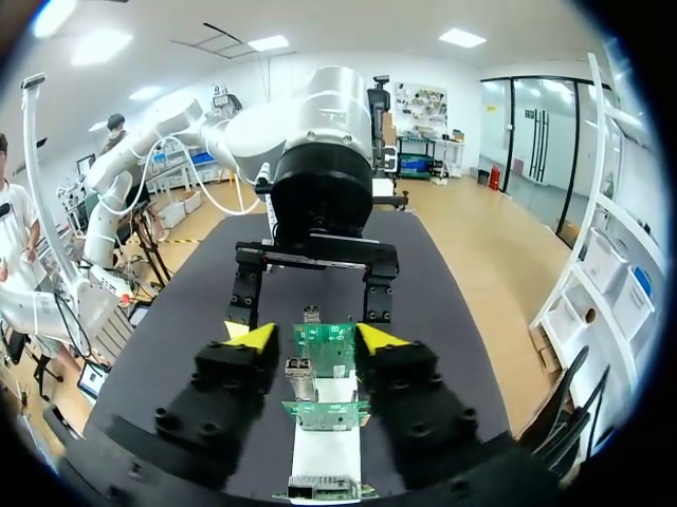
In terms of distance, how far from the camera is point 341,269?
0.484 meters

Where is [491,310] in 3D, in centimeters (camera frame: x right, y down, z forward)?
(111.6, 42.5, 114.9)

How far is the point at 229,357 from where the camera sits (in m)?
0.076

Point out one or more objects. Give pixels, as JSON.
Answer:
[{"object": "stand", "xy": [325, 453]}]

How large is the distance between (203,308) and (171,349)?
0.113m

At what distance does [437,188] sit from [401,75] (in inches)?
87.24

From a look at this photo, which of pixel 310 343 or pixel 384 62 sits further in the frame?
pixel 384 62

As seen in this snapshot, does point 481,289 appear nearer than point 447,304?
No

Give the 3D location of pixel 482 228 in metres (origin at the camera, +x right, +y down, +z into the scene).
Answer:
(1.750, -0.202, 2.024)

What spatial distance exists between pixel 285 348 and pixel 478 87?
203.92 inches

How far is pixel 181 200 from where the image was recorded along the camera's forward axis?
9.758 feet

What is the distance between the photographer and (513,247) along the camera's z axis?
1677mm

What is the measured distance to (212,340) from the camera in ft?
1.095

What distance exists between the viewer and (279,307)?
40.2cm

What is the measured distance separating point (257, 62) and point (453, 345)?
185.05 inches

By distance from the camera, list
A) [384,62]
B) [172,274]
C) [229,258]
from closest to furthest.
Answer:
[229,258]
[172,274]
[384,62]

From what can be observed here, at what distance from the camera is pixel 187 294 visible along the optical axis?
43.5cm

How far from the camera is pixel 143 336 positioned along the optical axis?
1.052 feet
